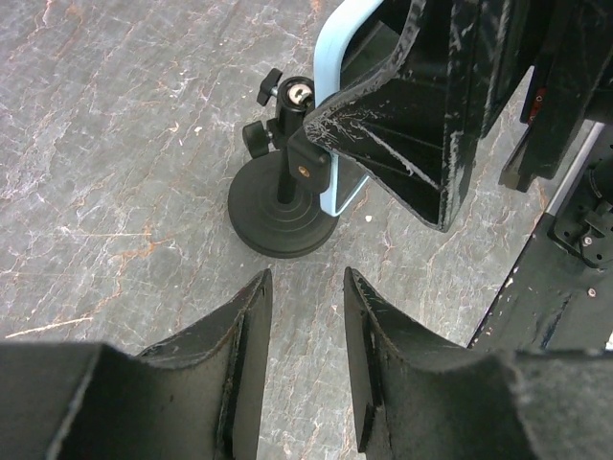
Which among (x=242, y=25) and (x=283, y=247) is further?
(x=242, y=25)

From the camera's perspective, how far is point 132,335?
329mm

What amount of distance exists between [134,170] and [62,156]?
2.84 inches

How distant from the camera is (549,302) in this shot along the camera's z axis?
37.9cm

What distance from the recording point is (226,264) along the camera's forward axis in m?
0.357

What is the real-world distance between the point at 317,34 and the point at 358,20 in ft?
1.162

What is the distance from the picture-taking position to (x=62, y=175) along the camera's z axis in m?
0.366

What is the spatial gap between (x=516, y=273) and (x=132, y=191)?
0.399m

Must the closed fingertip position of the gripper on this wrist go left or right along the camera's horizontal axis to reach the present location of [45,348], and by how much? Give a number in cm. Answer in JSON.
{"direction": "left", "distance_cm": 2.3}

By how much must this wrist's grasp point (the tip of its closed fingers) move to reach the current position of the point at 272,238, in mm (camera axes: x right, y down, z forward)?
(-35, -12, 204)

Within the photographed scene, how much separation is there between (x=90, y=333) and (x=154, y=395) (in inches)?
13.29

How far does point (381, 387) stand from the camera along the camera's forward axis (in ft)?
0.226

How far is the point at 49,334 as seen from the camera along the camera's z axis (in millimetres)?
321

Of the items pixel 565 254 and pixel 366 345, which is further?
pixel 565 254

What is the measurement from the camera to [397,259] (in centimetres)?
37.8

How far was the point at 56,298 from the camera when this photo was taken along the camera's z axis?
0.331 metres

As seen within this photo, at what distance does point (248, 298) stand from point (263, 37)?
420 mm

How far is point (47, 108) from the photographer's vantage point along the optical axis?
386mm

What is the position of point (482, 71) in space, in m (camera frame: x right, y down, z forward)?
(0.036, -0.034, 0.078)

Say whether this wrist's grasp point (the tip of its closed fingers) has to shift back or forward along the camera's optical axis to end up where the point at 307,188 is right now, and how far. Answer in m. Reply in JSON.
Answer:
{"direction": "forward", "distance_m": 0.074}

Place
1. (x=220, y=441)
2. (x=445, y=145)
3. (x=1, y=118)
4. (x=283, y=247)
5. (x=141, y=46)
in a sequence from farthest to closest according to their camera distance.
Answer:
(x=141, y=46), (x=1, y=118), (x=283, y=247), (x=445, y=145), (x=220, y=441)

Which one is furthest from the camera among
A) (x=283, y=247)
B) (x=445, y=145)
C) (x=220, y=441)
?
(x=283, y=247)

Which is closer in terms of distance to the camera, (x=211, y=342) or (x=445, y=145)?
(x=211, y=342)

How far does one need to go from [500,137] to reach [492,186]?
2.63 inches

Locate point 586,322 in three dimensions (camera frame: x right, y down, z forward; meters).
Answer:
(0.278, 0.092, 0.375)

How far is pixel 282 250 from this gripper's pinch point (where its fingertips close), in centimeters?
20.6

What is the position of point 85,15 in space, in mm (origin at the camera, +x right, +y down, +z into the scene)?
(-260, -248, 427)
